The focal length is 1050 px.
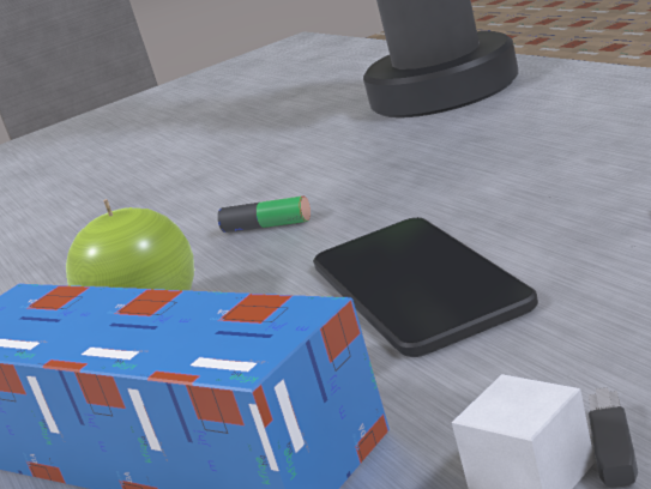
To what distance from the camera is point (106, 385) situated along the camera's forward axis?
43.2 centimetres

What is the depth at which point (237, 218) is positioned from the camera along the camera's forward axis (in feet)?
2.423

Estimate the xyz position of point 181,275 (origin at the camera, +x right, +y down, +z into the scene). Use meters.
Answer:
(-0.085, 0.018, 0.615)

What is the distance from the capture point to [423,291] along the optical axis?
0.559 m

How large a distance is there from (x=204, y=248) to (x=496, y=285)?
26.1cm

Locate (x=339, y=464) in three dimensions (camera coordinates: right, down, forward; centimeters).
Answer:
(0.6, 9.0, 42.8)

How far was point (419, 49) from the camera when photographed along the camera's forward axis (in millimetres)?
895

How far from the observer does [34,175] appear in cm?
107.1

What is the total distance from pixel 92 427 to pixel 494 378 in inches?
7.13

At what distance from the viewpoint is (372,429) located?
447 millimetres

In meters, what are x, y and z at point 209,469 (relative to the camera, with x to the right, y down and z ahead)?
(-0.047, 0.091, 0.420)

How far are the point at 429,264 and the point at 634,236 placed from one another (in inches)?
4.42

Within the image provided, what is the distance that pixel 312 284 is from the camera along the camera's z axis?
0.629 meters

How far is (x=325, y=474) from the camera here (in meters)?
0.420

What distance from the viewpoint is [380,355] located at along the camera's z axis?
525 mm
